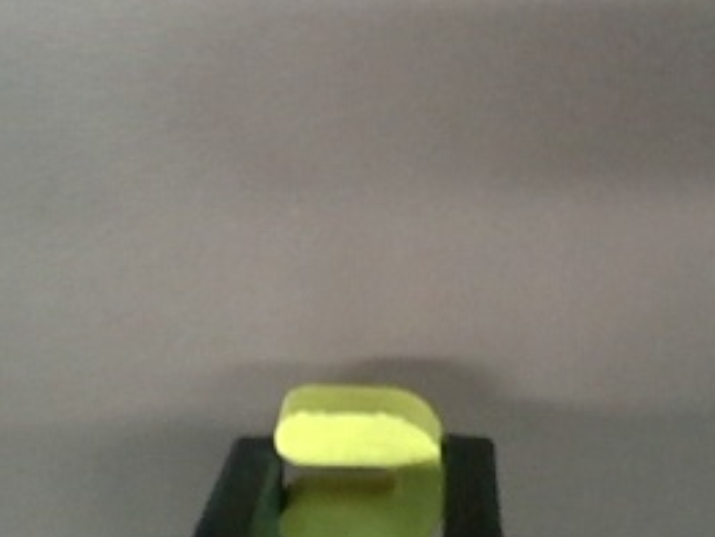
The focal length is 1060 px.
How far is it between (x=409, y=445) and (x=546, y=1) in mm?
67

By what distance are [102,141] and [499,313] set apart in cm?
6.8

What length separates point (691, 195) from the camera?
162mm

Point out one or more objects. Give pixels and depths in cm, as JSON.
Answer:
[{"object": "small yellow letter", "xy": [360, 467], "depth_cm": 15.8}]

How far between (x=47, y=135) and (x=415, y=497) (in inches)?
3.07

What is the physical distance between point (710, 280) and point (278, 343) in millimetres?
70

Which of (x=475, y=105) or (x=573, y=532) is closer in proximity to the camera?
(x=475, y=105)

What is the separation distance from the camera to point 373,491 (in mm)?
158

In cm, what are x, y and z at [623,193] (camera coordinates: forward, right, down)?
(16.3, 4.1, -1.2)

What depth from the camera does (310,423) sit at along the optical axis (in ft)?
0.507

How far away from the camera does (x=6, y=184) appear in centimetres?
17.0

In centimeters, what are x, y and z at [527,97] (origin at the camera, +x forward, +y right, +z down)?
(15.9, 2.6, -2.6)

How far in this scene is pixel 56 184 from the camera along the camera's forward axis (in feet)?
0.556

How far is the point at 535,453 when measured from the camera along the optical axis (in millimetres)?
180

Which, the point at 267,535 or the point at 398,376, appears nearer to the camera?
the point at 267,535

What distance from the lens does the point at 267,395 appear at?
0.180m

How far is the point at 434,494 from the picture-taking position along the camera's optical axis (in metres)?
0.157
